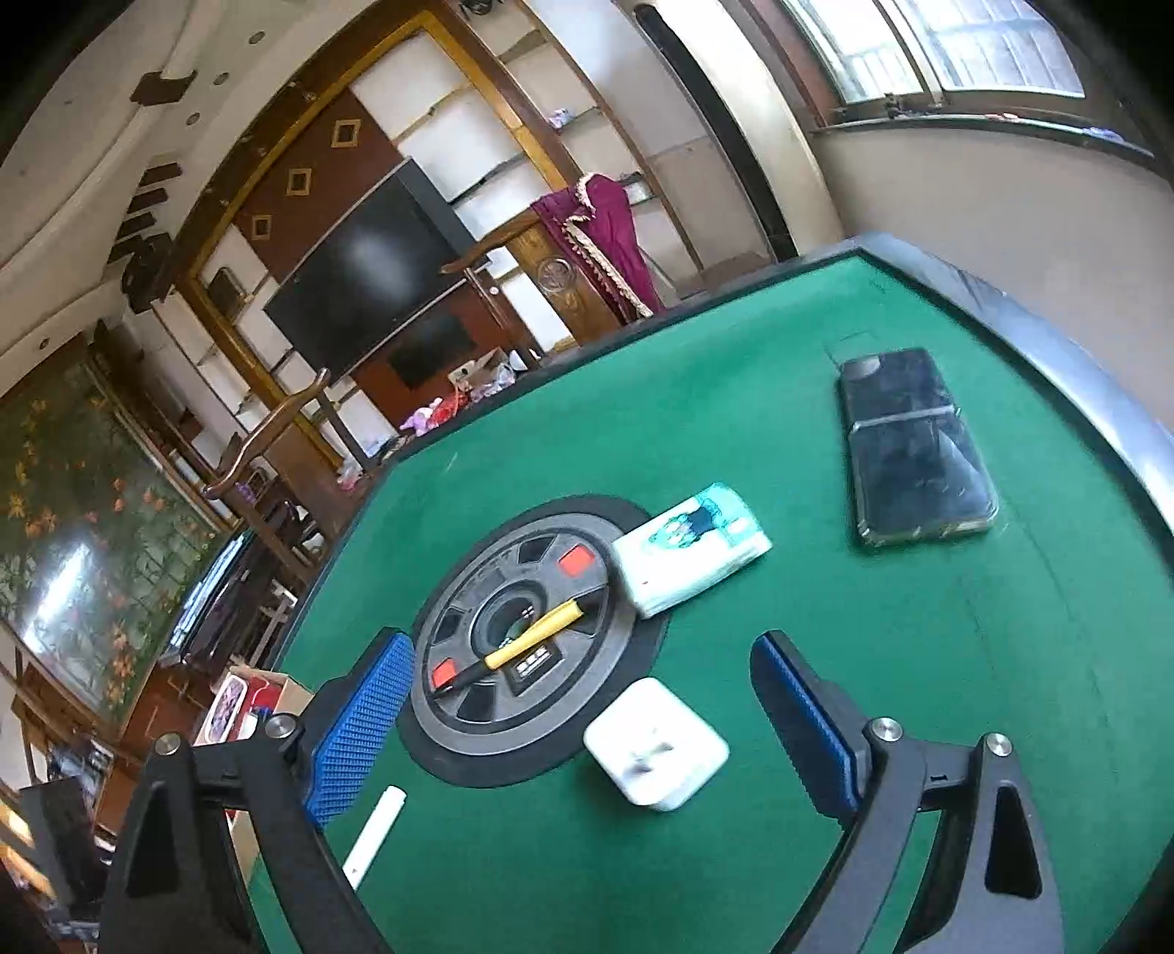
If the black phone were pushed sideways toward the image's nearest edge, would it go left or right?

right

In a horizontally flipped copy of this photo, is the white charger block seen at (657, 741) to the left or right of the black phone?

right

In OpenGL-style texture coordinates with v = 0 at the bottom of the image, which has the smaller v, the tissue pack or the white charger block seen at (657, 741)?

the white charger block

